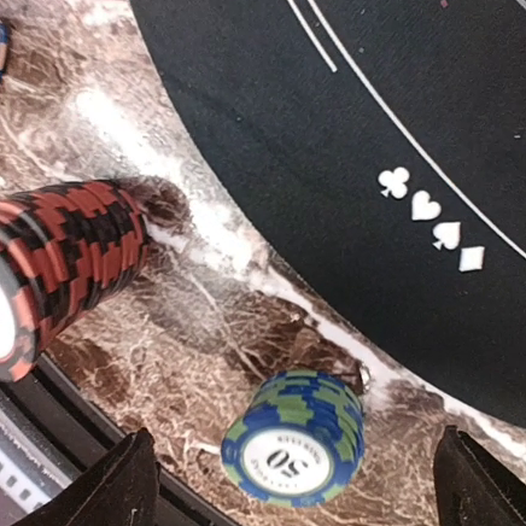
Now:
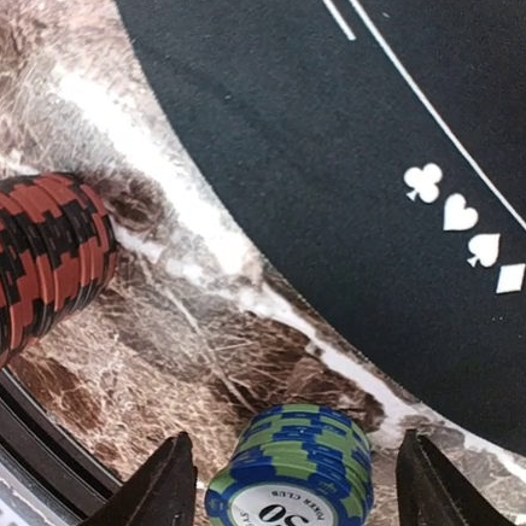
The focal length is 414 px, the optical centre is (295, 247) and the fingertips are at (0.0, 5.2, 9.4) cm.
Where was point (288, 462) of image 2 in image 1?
[290, 411]
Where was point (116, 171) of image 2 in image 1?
[148, 179]
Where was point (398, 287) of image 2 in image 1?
[378, 267]
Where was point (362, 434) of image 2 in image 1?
[354, 396]
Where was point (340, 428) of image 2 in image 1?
[335, 389]
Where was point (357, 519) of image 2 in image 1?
[349, 464]
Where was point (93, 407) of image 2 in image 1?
[123, 381]
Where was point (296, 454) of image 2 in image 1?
[297, 405]
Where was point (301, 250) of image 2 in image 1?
[298, 239]
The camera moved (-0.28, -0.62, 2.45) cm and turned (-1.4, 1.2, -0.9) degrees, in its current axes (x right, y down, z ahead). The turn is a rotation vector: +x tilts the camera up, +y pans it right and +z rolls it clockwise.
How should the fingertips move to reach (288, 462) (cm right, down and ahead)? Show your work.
In image 1: (290, 411)
Lens distortion: too large to triangulate
Depth by eye ≈ 8.4 cm
Right of the camera ≈ -0.2 cm
Down from the camera ≈ 4.8 cm
From the fingertips = (right, down, depth) - fingertips = (-0.2, 4.8, 8.4) - (0.0, 5.2, 9.4) = (-0.2, -0.4, -1.0) cm
Would the fingertips close on that exact spot? yes
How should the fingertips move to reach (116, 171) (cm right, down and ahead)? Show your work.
In image 1: (148, 179)
Lens distortion: too large to triangulate
Depth by eye ≈ 9.8 cm
Right of the camera ≈ -4.6 cm
Down from the camera ≈ -1.9 cm
From the fingertips = (right, down, depth) - fingertips = (-4.6, -1.9, 9.8) - (0.0, 5.2, 9.4) = (-4.6, -7.1, 0.4) cm
Would the fingertips close on that exact spot? no
